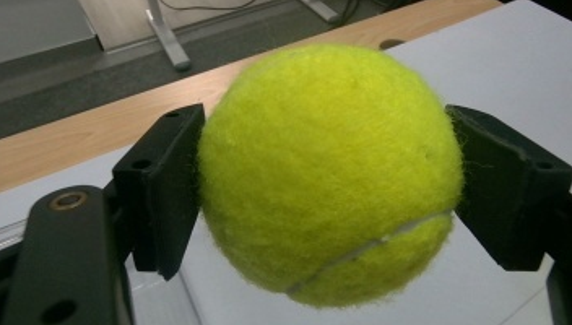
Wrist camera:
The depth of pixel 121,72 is 156.6 centimeters.
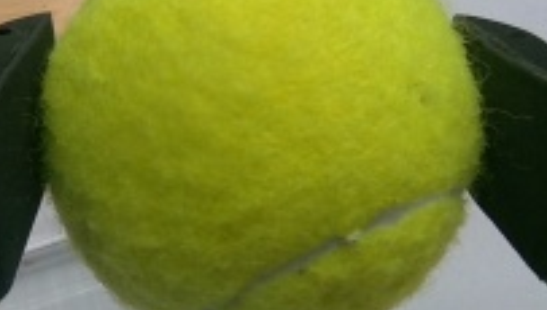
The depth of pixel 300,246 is 8.0 centimeters.
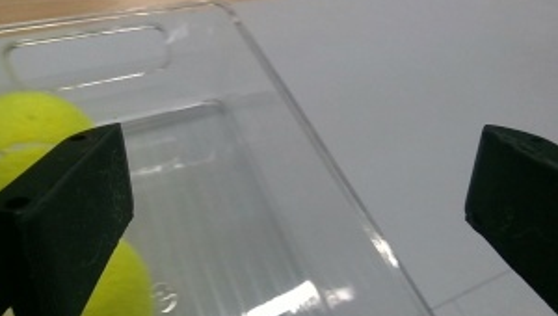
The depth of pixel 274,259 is 21.8 centimeters.
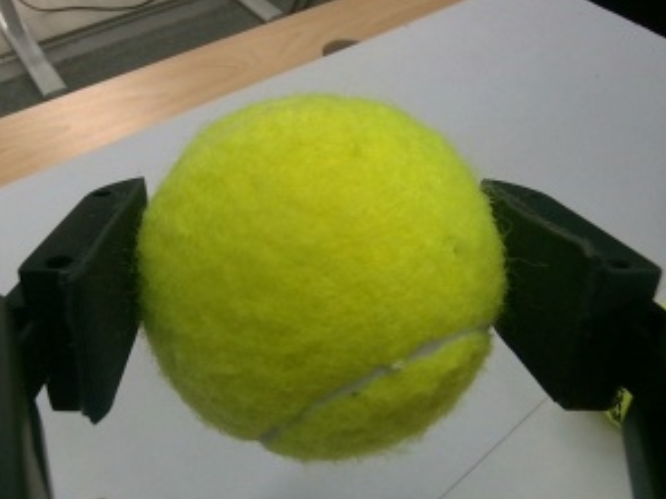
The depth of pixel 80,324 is 7.3 centimeters.
